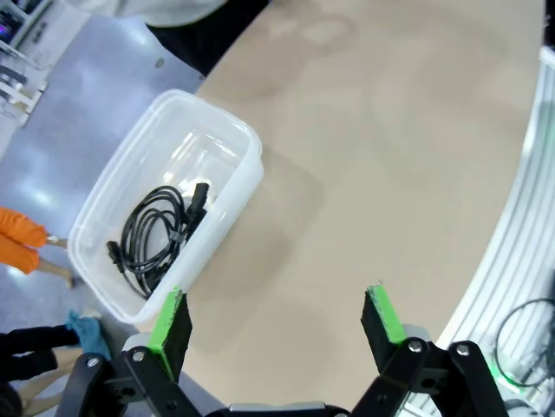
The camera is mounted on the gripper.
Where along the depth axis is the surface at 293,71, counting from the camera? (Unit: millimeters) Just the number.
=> 547
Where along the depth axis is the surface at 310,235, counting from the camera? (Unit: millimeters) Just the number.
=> 474
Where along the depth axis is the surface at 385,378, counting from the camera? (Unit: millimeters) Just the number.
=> 80
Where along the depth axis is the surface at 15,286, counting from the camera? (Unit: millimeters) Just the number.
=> 1832
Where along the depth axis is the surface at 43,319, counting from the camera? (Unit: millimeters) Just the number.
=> 1685
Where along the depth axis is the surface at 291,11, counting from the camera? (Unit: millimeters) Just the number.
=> 587
